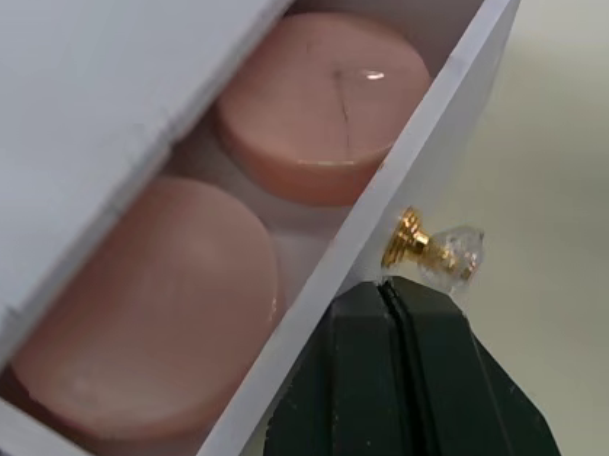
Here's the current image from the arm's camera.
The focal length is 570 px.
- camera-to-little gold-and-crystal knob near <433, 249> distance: 10.4 cm.
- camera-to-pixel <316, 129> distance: 10.9 cm.
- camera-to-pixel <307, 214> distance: 11.8 cm.
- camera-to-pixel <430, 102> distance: 10.0 cm.
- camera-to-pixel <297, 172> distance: 10.8 cm.
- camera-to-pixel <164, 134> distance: 9.1 cm.
